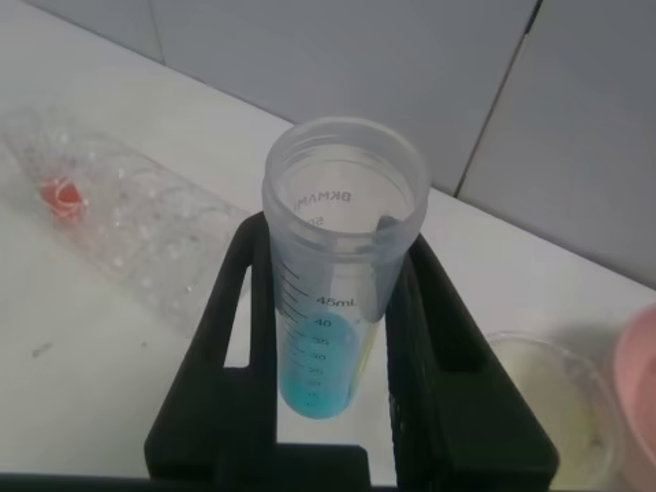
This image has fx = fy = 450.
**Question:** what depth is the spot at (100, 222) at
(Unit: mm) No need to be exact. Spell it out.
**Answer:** three hundred seventy-nine millimetres

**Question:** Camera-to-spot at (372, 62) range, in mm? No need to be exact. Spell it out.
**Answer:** three hundred ninety-five millimetres

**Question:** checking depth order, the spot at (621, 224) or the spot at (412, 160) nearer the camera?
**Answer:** the spot at (412, 160)

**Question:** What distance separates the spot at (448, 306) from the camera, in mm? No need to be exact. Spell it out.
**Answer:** ninety-two millimetres

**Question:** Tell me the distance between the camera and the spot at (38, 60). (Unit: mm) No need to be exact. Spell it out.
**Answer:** five hundred forty-seven millimetres

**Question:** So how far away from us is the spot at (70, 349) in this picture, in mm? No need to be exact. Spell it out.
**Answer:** three hundred twenty-seven millimetres

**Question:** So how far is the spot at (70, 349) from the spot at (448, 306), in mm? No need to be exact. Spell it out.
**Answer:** three hundred thirty-two millimetres

